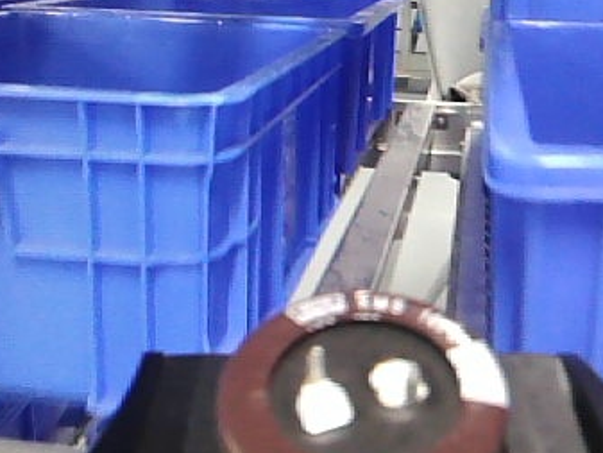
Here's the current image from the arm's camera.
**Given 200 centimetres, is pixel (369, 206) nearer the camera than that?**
yes

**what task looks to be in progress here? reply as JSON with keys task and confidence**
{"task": "possibly handling or moving items around plastic crates", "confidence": "low"}

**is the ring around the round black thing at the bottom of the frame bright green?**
No, it's reddish-brown.

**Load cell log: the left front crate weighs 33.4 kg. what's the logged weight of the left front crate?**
33.4 kg

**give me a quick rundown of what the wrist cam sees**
Large plastic crates stand on the left and right, with a gap between them where long metal rails run away from the camera. In the foreground at the bottom is a round dark device with a brownish ring and two shiny metallic or whitish bits on its face. The image is a bit blurry.

